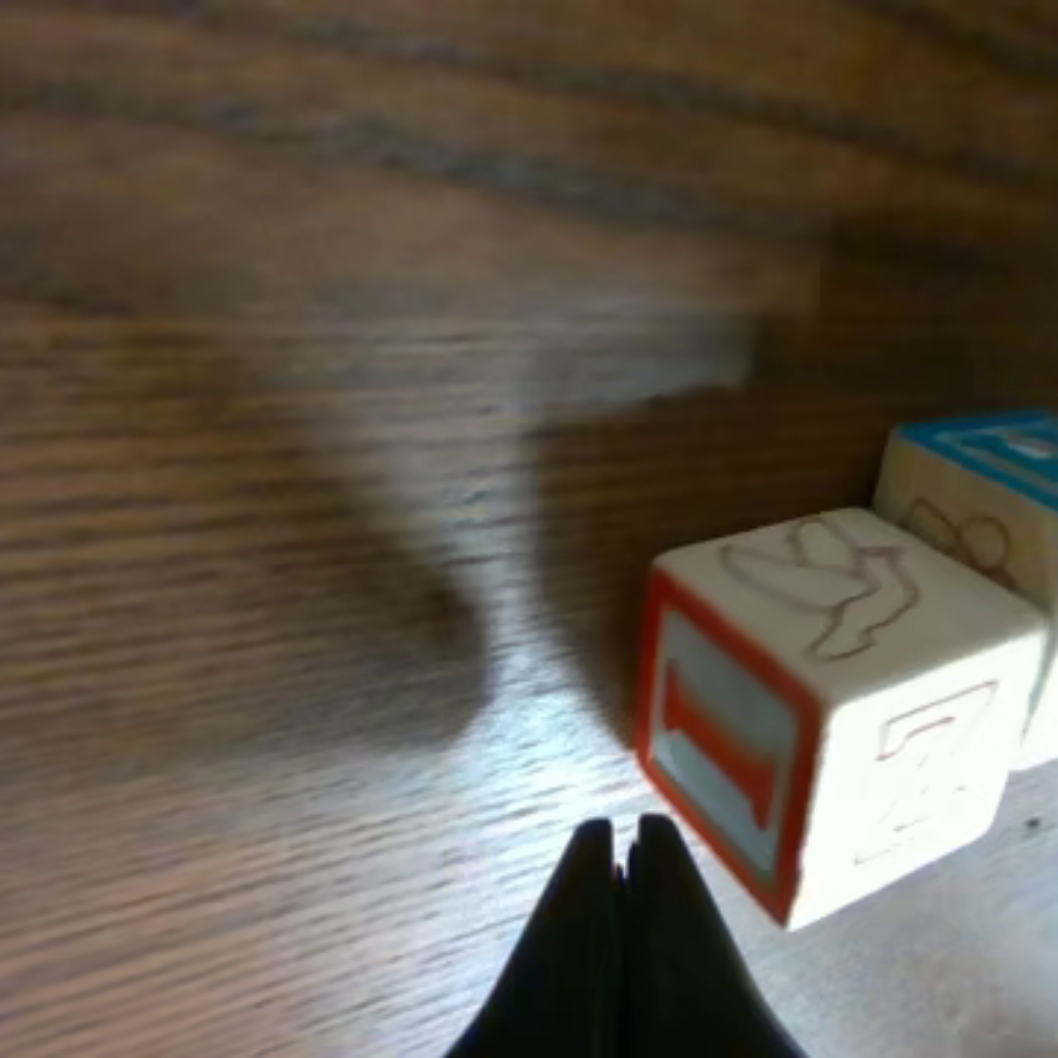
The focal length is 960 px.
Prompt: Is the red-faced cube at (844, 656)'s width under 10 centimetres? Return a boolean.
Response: true

